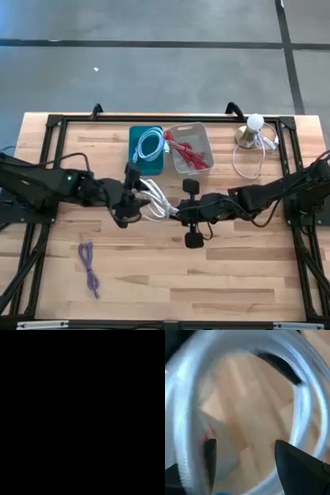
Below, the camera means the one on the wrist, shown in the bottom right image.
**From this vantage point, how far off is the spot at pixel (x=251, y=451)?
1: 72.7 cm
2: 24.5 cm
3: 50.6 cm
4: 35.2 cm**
4

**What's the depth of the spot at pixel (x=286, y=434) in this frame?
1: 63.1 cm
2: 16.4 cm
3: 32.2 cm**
3

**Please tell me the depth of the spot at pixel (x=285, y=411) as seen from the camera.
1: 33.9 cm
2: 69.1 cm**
1

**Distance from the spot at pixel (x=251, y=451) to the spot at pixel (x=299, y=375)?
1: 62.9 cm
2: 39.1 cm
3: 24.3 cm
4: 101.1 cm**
3

